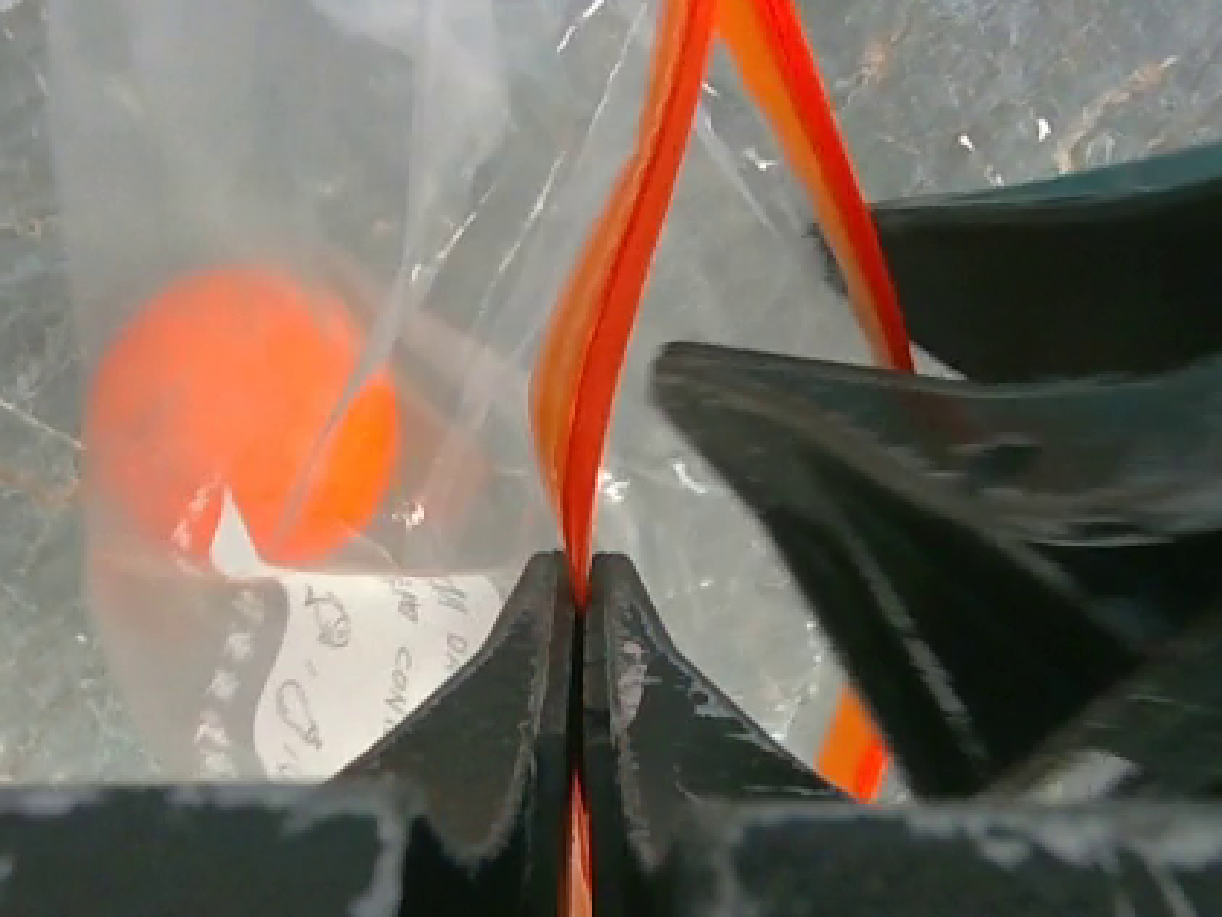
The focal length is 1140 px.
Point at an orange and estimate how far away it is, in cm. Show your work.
Position in the image: (216, 390)
Endpoints: (91, 404), (395, 425)
Size in pixels = √((395 - 91)² + (425 - 404)²) = 305 px
Actual size ≈ 9.6 cm
Depth = focal length · actual size / size in pixels = 1140 · 9.6 / 305 = 35.9 cm
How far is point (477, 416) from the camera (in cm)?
40.4
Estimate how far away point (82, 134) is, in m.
0.360
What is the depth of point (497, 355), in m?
0.408
